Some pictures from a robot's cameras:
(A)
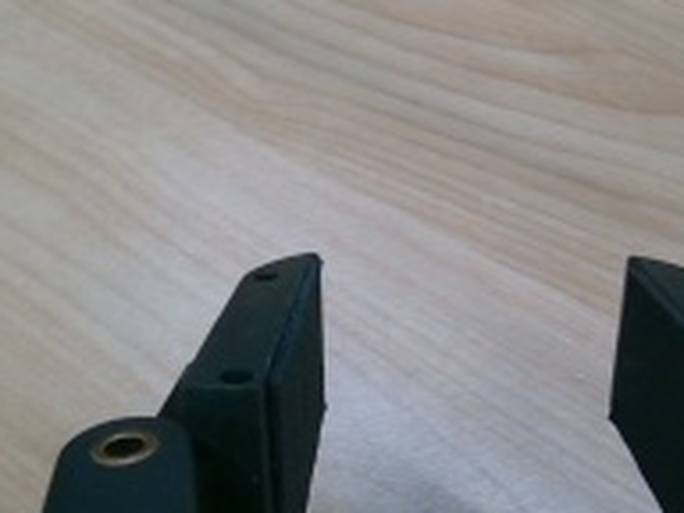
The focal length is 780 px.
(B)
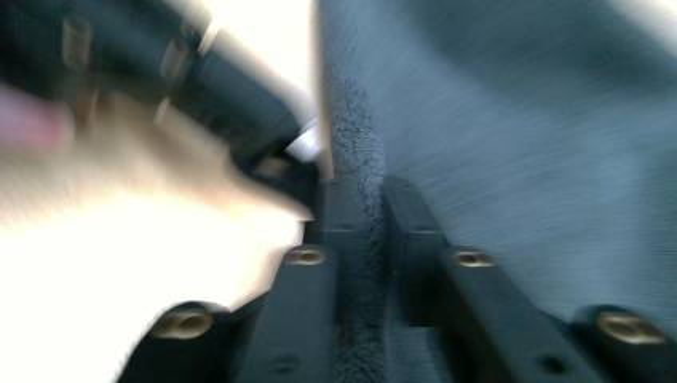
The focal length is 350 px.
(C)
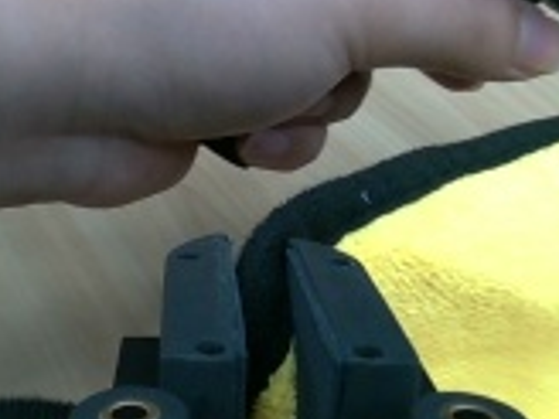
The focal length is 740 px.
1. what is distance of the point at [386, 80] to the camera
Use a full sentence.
The point at [386, 80] lies at roughly 387 mm from the camera.
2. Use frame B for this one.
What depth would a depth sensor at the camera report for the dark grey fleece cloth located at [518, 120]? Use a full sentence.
The dark grey fleece cloth located at [518, 120] lies at roughly 181 mm from the camera.
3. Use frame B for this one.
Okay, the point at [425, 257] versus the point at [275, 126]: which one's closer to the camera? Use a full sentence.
In the depth comparison of the point at [425, 257] and the point at [275, 126], the closer one is the point at [425, 257].
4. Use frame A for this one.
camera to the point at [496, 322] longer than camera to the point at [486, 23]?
nope
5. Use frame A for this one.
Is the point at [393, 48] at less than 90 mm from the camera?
nope
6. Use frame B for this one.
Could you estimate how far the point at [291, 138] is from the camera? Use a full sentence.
Measured from the camera, the point at [291, 138] is 125 mm away.
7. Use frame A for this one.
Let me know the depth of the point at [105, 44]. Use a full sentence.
Along the camera's viewing axis, the point at [105, 44] is 199 mm out.
